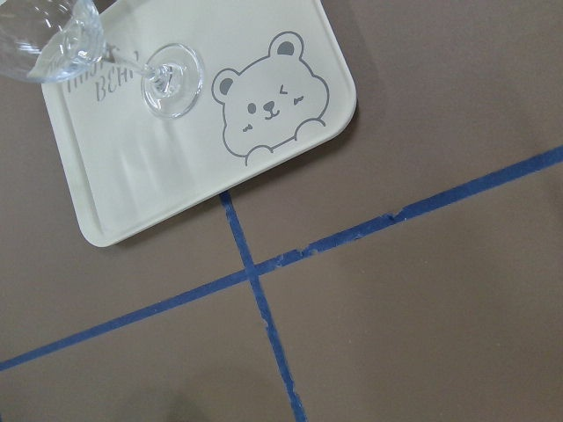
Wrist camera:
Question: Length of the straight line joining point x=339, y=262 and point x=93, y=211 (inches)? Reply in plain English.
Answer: About 10.5 inches apart.

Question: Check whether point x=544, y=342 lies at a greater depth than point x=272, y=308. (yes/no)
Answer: No.

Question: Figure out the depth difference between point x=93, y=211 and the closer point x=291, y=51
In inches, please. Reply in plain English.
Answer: Just about 3.5 inches.

